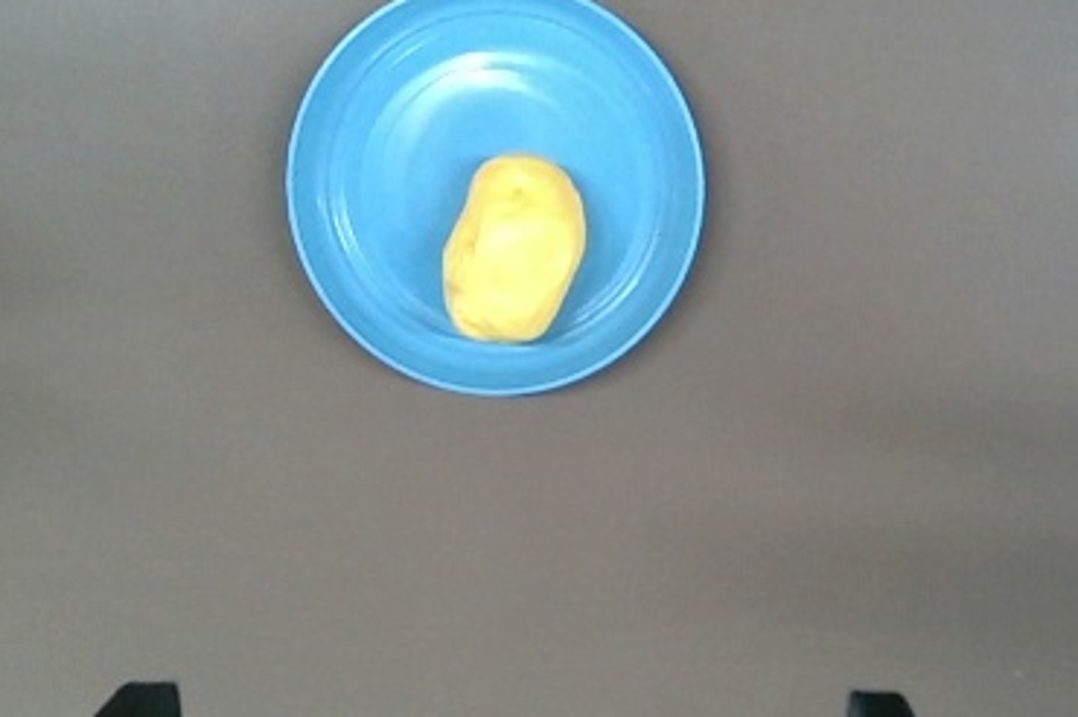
- which is tinier in reality, the potato @ (517, 240) or the plate @ (470, 71)?
- The potato.
- Up or down in the image: which way must the potato @ (517, 240) move to reach the plate @ (470, 71)?
- Up.
